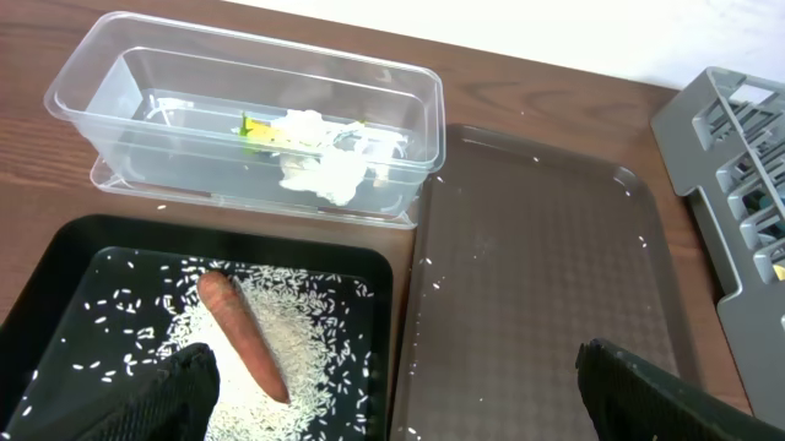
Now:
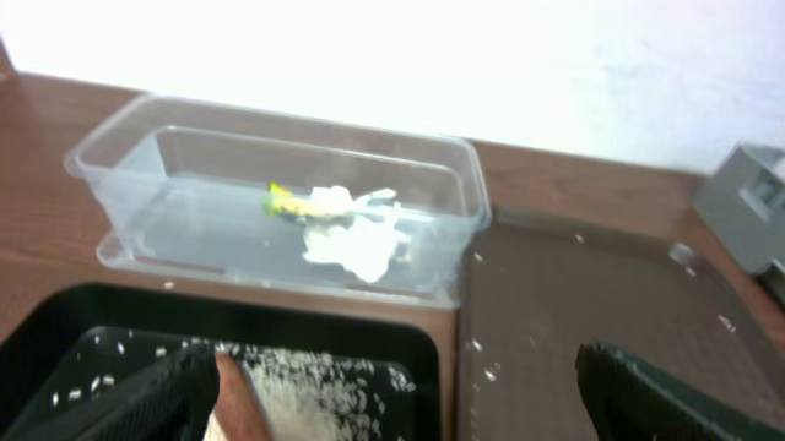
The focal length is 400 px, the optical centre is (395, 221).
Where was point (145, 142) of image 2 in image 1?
[115, 66]
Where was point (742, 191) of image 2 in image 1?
[695, 119]
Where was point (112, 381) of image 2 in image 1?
[129, 292]
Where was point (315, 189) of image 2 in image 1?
[289, 111]
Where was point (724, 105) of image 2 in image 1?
[707, 20]
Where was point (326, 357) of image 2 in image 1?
[303, 271]
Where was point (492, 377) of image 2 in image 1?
[438, 287]
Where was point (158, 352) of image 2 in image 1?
[163, 268]
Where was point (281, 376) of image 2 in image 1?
[266, 287]
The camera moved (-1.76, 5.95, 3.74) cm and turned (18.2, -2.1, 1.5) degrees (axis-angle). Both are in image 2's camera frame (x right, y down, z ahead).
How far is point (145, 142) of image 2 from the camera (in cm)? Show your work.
In image 1: (115, 66)
Lens distortion: small
Without the rotation = (115, 66) rotated by (-18.2, 2.1, -1.5) degrees = (151, 208)
Disparity in y = 208 − 142 = 66 px
Pixels from centre = 208 − 221 = -13 px
Depth = (focal length × move down − pixels from centre × move ahead) ÷ disparity = (400 × 5.95 − (-13) × 3.74) ÷ 66 = (2380 − (-48.62)) ÷ 66 = 2428.62 ÷ 66 = 36.8 cm
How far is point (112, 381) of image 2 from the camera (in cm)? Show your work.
In image 1: (129, 292)
Lens distortion: small
Without the rotation = (129, 292) rotated by (-18.2, 2.1, -1.5) degrees = (124, 440)
Disparity in y = 440 − 381 = 59 px
Pixels from centre = 440 − 221 = 219 px
Depth = (focal length × move down − pixels from centre × move ahead) ÷ disparity = (400 × 5.95 − 219 × 3.74) ÷ 59 = (2380 − 819.06) ÷ 59 = 1560.94 ÷ 59 = 26.5 cm
